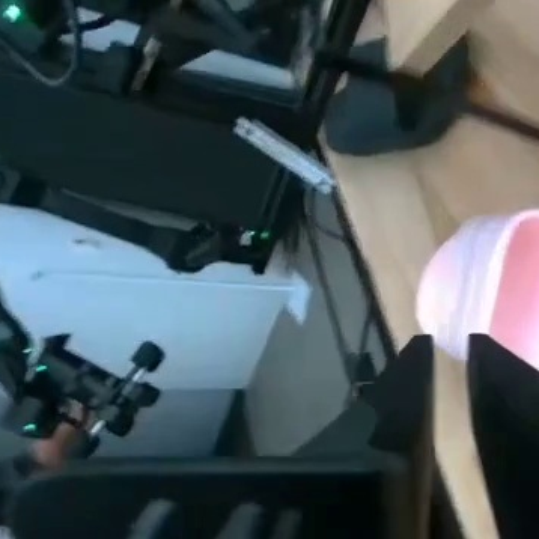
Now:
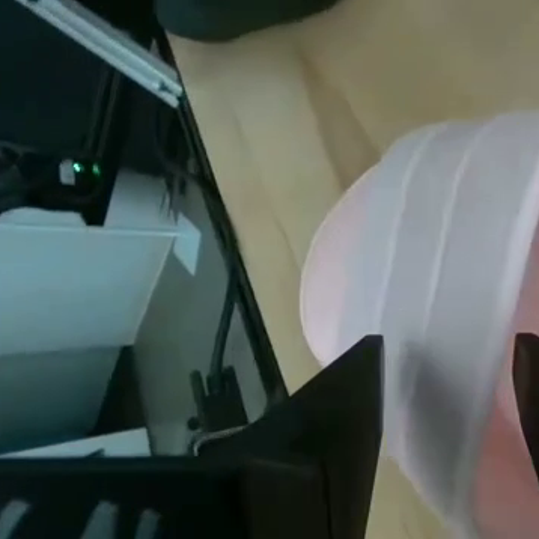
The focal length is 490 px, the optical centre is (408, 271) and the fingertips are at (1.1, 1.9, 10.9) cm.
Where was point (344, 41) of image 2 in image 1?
[440, 162]
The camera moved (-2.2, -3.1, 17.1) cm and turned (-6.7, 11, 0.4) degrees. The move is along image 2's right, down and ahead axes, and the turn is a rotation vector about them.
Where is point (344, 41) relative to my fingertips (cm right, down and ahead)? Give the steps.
In image 1: (440, 162)
Lens distortion: small
Corrected for the turn = (440, 162) rotated by (6.7, -11, -0.4) degrees = (344, 99)
Parallax in y = 99 - 41 = 58 px
Pixels from centre = 99 - 271 = -172 px
Depth = (focal length * move down - pixels from centre * move ahead) / parallax = (490 * (-3.1) - (-172) * 17.1) / 58 = (-1519 - (-2941.2)) / 58 = 1422.2 / 58 = 24.5 cm
Right of the camera = (x - centre x) * depth / focal length = (344 - 408) * 24.5 / 490 = -3.2 cm
Down from the camera = (y - centre y) * depth / focal length = (41 - 271) * 24.5 / 490 = -11.5 cm
Offset = (right, down, depth) - fingertips = (-3.2, -11.5, 24.5) - (1.1, 1.9, 10.9) = (-4.3, -13.4, 13.6) cm
Would the fingertips close on that exact spot? no
